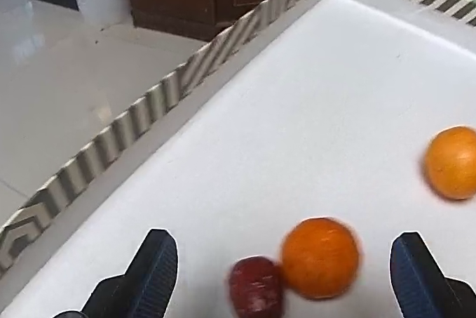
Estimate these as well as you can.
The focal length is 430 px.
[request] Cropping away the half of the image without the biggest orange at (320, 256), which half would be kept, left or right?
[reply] right
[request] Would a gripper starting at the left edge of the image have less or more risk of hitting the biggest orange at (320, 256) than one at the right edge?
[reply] less
